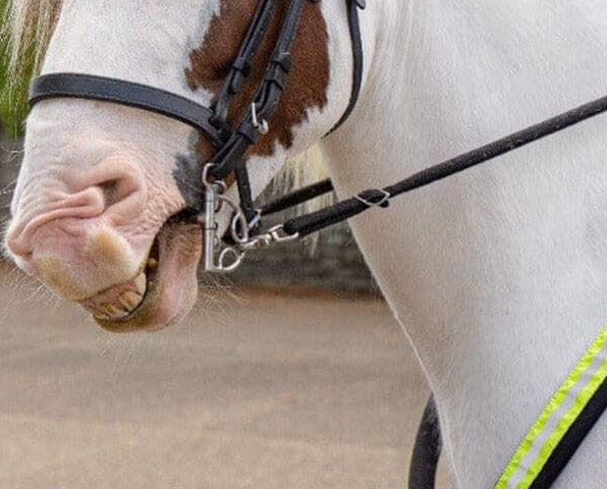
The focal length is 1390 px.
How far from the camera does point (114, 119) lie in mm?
1836

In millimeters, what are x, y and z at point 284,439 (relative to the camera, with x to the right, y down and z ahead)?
(-110, 1093, 7920)

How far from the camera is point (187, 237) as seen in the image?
194cm

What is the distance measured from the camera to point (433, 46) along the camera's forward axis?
217cm

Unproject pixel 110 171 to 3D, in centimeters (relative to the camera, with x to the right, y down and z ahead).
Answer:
(-25, -9, 179)

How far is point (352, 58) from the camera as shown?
6.67ft

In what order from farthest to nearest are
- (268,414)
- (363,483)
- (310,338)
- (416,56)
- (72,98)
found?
1. (310,338)
2. (268,414)
3. (363,483)
4. (416,56)
5. (72,98)

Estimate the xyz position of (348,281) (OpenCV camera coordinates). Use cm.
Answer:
(44, 36, 1380)

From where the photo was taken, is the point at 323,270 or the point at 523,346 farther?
the point at 323,270

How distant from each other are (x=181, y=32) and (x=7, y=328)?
9.99 metres

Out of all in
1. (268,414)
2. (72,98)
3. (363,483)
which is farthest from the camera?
(268,414)

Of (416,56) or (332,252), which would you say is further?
(332,252)

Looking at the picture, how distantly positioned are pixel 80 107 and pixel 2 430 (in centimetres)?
643

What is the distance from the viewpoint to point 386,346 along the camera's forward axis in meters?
11.0

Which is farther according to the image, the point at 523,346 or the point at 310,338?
the point at 310,338

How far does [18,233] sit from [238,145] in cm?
34

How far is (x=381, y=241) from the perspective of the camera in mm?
2235

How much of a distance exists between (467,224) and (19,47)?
2.44 ft

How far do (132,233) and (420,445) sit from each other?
1024 mm

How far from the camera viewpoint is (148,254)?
1.85 metres

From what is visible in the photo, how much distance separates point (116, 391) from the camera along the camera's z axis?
9.15 meters

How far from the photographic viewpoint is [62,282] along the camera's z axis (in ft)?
5.79

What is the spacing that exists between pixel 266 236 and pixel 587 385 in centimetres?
51
